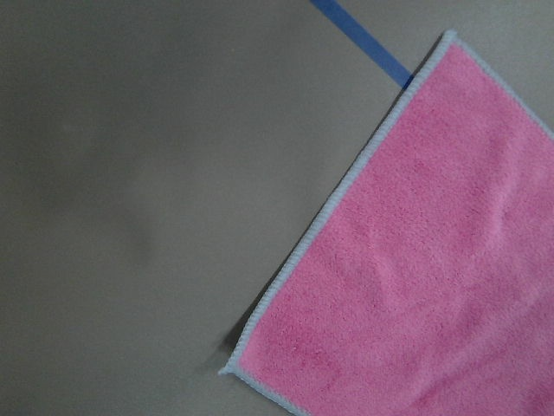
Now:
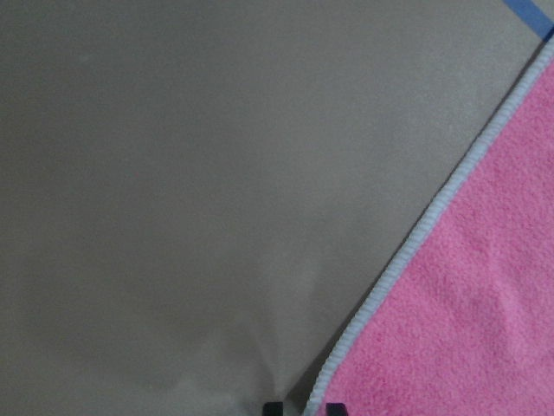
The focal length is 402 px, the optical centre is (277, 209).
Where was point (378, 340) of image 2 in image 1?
[288, 300]
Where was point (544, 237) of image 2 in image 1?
[411, 222]
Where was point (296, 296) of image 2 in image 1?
[227, 272]
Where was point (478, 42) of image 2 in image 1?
[361, 79]
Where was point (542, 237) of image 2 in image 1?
[410, 222]
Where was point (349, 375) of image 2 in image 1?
[267, 325]
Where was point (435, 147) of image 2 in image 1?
[328, 161]
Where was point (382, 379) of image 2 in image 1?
[291, 326]
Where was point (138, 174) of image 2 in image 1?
[107, 191]
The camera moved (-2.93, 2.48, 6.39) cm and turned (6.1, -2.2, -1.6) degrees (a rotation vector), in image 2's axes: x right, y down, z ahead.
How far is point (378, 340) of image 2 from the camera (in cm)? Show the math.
Same point in image 1: (288, 300)
Lens distortion: small
Without the rotation = (288, 300) rotated by (-6.1, 2.2, 1.6) degrees = (301, 347)
Shift in x = 301 - 378 = -77 px
Pixels from centre = 301 - 277 = 24 px
Depth = (focal length * move right - pixels from centre * move ahead) / shift = (402 * (-2.93) - 24 * 6.39) / (-77) = (-1177.86 - 153.36) / (-77) = -1331.22 / (-77) = 17.3 cm
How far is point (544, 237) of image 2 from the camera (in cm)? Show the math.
Same point in image 1: (411, 222)
Lens distortion: small
Without the rotation = (411, 222) rotated by (-6.1, 2.2, 1.6) degrees = (429, 270)
Shift in x = 429 - 544 = -115 px
Pixels from centre = 429 - 277 = 152 px
Depth = (focal length * move right - pixels from centre * move ahead) / shift = (402 * (-2.93) - 152 * 6.39) / (-115) = (-1177.86 - 971.28) / (-115) = -2149.14 / (-115) = 18.7 cm
